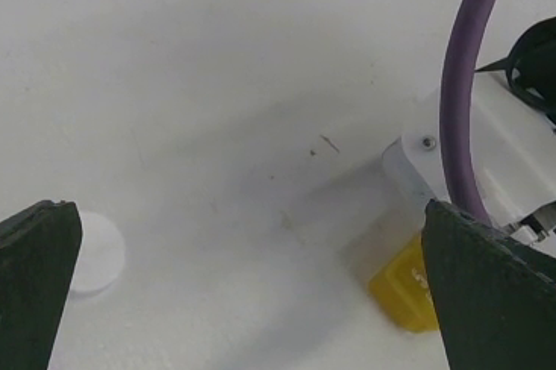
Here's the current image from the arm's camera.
Teleop check — nudging the hand 3 inches forward, would it still be short of the white cap near x=97, y=250? nope
